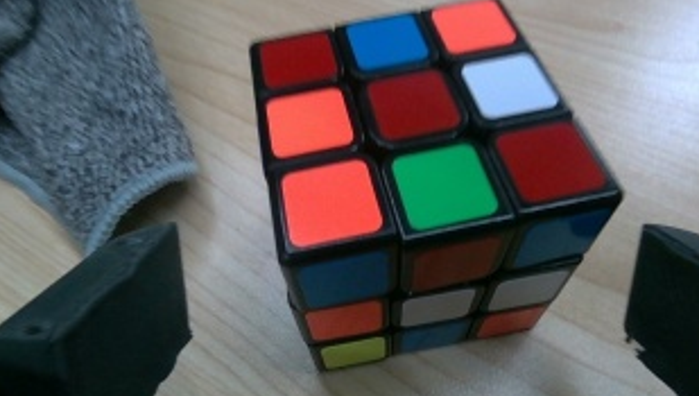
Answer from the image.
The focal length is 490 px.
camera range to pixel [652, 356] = 83 mm
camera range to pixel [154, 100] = 151 mm
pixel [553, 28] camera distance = 188 mm
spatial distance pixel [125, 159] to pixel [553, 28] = 159 mm
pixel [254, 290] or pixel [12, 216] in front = pixel [254, 290]
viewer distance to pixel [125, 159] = 141 mm
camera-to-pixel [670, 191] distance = 141 mm
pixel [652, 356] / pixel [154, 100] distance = 143 mm
